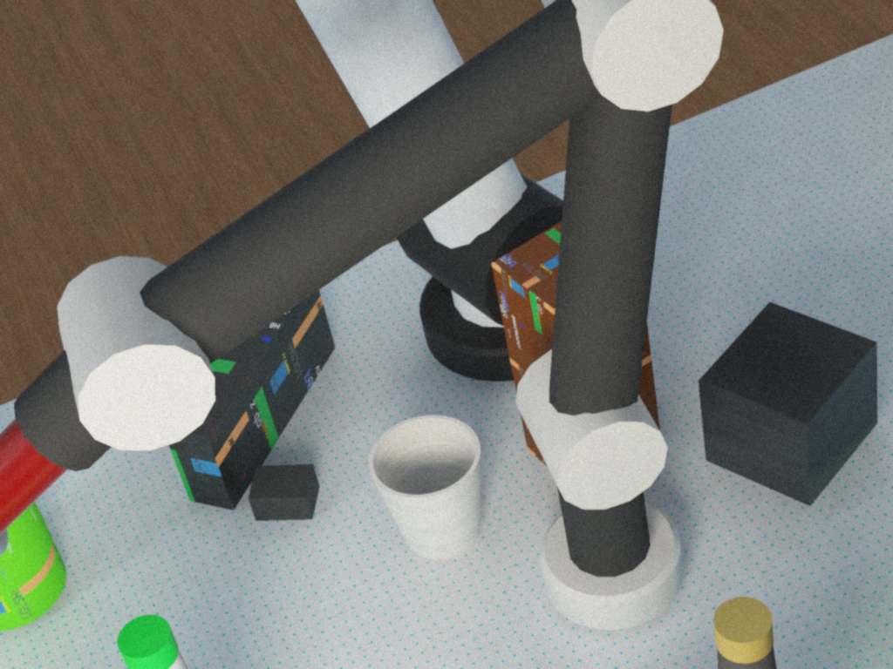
how far is it the block near column 283, row 492 to the box near column 789, row 402
(in feet)
Answer:
1.2 ft
If you stretched a string from the surface at column 673, row 564 straight to the cup near column 428, row 469, how long would it be (feet)?
Answer:
0.7 ft
From this vantage point, how far off is the block near column 283, row 492 (feet)?
Answer:
4.4 ft
How far is the cup near column 428, row 469 from where the picture was taken (feet)?
Answer:
4.4 ft
The surface at column 23, row 557 is how far from the camera (feet)?
Answer:
4.2 ft
quick check: the surface at column 543, row 406 or the surface at column 276, row 67 closer to cam?
Answer:
the surface at column 543, row 406
what depth is the box near column 789, row 402 at
(in feet)
Answer:
4.1 ft
